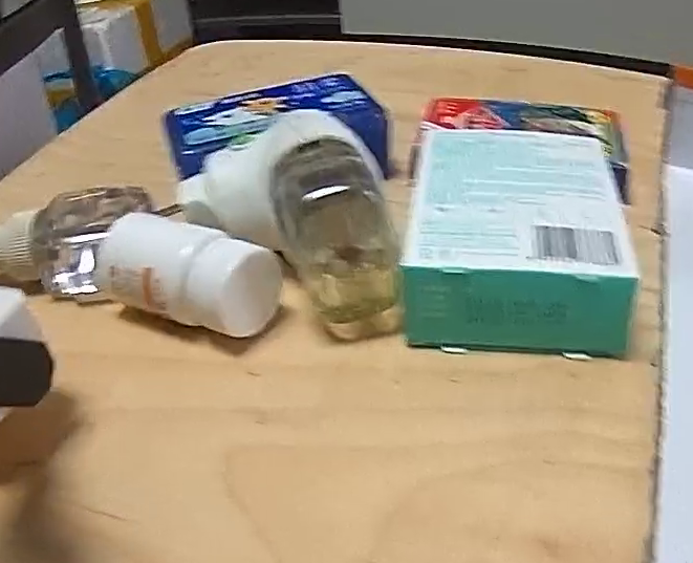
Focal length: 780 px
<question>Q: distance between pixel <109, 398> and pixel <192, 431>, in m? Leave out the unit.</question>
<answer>0.034</answer>
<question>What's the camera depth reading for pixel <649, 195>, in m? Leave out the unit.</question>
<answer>0.321</answer>
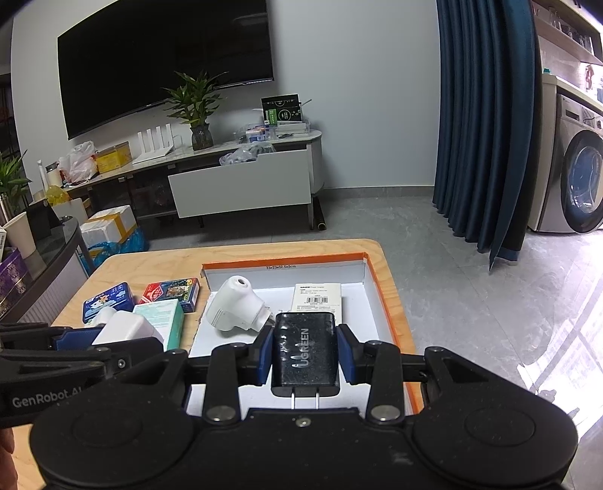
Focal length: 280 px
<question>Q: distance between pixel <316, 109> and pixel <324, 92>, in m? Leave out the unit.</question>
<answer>0.105</answer>
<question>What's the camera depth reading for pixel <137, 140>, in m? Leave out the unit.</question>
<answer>1.365</answer>
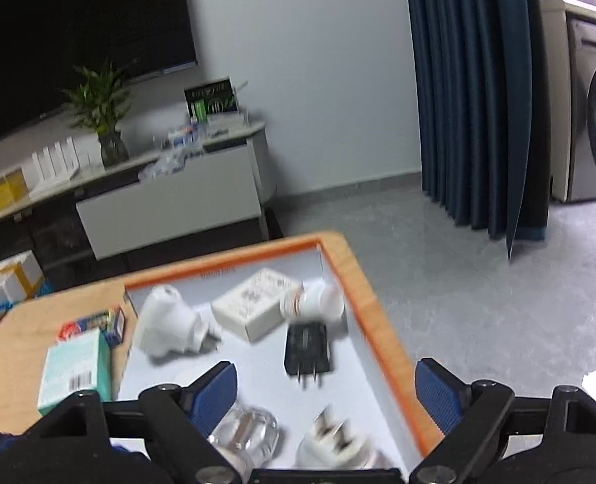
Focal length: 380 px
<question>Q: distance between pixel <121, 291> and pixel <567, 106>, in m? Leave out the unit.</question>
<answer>1.653</answer>
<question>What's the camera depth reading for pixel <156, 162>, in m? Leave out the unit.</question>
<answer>1.202</answer>
